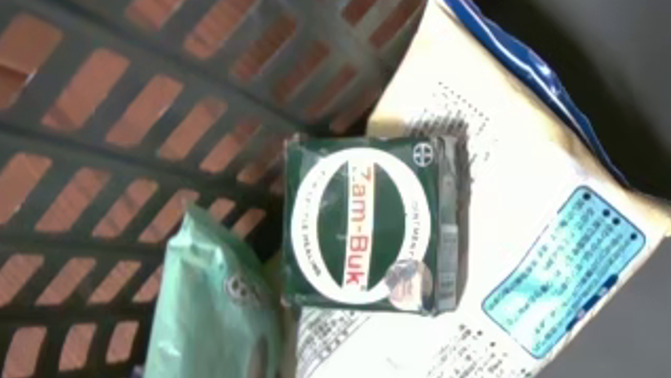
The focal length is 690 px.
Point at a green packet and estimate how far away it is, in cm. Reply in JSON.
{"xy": [372, 189], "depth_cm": 24.7}
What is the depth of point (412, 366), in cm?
25.9
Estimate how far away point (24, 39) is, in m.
0.153
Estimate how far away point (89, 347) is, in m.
0.268
